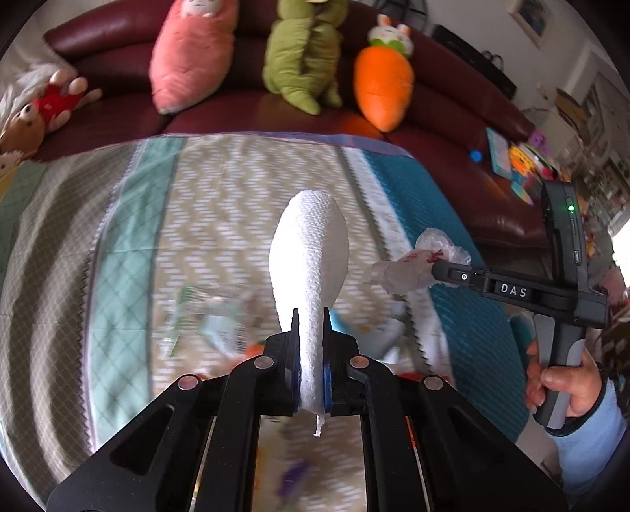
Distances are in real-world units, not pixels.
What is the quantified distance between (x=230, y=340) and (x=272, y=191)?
0.21 meters

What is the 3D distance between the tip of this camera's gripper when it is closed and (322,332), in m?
0.04

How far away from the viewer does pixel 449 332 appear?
281 millimetres

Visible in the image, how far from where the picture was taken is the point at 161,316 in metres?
0.21

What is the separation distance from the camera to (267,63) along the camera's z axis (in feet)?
1.87

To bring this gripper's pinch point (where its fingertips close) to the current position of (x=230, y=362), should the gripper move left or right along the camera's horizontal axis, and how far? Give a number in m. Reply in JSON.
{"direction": "left", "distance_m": 0.072}

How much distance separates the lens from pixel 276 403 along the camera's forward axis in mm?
61

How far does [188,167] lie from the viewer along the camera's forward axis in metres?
0.32

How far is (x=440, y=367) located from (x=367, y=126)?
74.6 centimetres

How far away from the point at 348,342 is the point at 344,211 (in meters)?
0.28

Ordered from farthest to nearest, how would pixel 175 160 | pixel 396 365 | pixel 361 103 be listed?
pixel 361 103
pixel 175 160
pixel 396 365

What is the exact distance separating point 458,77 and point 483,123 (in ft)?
1.16

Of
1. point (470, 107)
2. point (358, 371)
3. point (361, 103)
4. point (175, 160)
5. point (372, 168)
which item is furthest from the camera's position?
point (470, 107)

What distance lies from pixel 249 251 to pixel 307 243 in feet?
0.55

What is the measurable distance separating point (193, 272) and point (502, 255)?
1.30 meters

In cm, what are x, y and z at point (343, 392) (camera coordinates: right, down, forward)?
(1.1, 4.2, 6.5)

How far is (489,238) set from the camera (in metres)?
0.72

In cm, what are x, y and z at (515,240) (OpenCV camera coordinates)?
(93.4, -7.0, 79.8)

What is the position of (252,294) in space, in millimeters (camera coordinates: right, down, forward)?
(-58, 40, 248)

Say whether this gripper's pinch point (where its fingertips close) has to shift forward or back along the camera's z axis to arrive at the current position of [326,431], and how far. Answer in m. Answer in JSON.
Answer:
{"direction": "forward", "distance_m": 0.058}

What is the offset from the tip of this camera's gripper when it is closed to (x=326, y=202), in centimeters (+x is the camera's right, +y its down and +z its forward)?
(1.1, -6.6, 1.1)

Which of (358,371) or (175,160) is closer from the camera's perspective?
(358,371)

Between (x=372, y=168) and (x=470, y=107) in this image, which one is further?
(x=470, y=107)

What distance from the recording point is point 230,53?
51.8 cm

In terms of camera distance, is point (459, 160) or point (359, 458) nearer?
point (359, 458)

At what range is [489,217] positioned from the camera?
2.250 feet

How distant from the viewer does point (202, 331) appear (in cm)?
21.2
